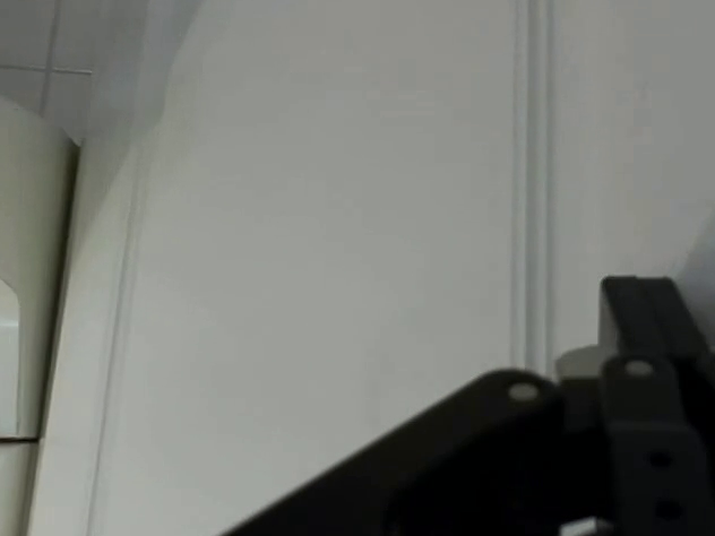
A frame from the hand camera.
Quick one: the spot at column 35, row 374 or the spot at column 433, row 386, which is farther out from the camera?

The spot at column 35, row 374.

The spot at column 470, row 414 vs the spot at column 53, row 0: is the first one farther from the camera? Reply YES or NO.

NO.

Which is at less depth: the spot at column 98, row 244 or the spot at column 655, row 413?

The spot at column 655, row 413.

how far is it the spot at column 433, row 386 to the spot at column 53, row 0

About 70.1 centimetres.

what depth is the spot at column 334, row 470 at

About 10.6 centimetres.

